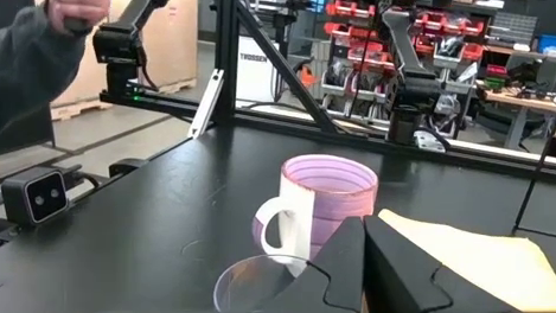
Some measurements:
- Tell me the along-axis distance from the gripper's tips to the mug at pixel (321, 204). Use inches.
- about 7.1 inches
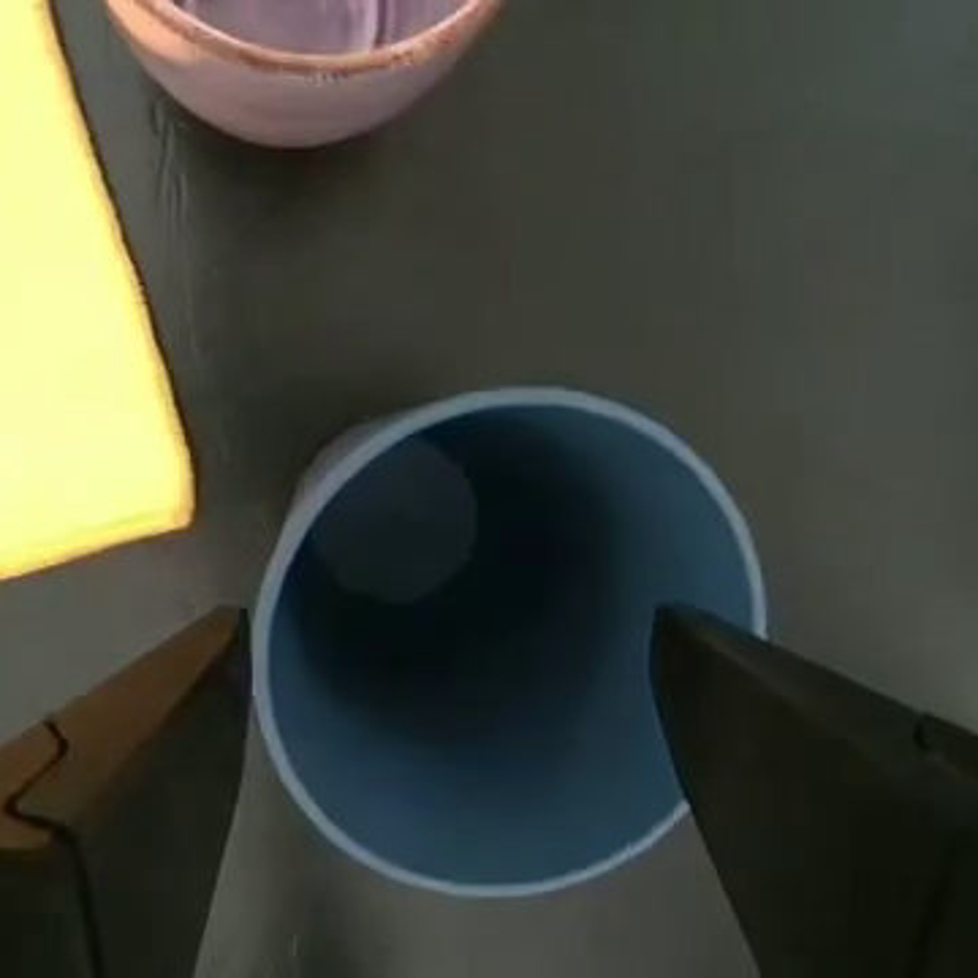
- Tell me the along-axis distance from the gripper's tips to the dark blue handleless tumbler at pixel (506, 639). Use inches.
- about 3.9 inches
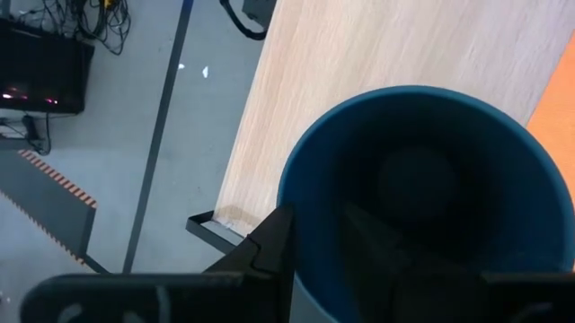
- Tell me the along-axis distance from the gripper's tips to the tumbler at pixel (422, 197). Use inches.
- about 2.4 inches
